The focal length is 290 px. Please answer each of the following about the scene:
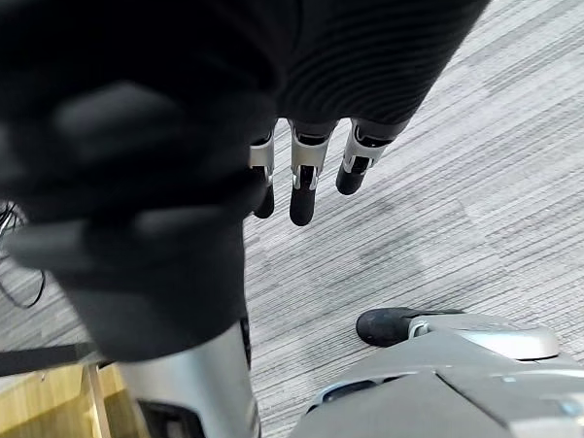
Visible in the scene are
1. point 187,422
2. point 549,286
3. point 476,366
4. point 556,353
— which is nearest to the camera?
point 187,422

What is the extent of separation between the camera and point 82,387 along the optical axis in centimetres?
36.4

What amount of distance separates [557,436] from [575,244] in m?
0.482

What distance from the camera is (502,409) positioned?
10.8 centimetres

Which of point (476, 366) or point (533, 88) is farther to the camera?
point (533, 88)

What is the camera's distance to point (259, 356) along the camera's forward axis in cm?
55.7

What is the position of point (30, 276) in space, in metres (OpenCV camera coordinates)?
(-0.766, 0.168, 0.820)

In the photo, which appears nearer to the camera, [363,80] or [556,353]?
[363,80]

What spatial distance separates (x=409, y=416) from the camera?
0.115 m

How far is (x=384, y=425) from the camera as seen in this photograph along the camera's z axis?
0.112 metres

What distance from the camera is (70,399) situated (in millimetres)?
354

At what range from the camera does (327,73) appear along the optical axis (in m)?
0.072

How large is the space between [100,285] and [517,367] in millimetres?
194

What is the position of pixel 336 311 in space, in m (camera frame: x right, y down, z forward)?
(0.081, 0.169, 0.528)

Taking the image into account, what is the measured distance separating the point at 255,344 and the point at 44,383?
0.327 metres

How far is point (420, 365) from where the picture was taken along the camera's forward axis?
174 mm

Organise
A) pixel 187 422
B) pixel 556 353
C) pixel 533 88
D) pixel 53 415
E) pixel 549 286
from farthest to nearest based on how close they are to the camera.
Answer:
pixel 533 88 → pixel 549 286 → pixel 53 415 → pixel 556 353 → pixel 187 422

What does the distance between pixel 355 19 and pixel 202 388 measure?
3.18 inches

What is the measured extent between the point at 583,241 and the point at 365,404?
1.634 feet

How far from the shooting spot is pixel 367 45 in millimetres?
63

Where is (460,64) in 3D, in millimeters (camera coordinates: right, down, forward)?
(304, -279, 552)

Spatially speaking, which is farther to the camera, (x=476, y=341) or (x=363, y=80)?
(x=476, y=341)

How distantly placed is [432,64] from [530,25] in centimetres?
66.1
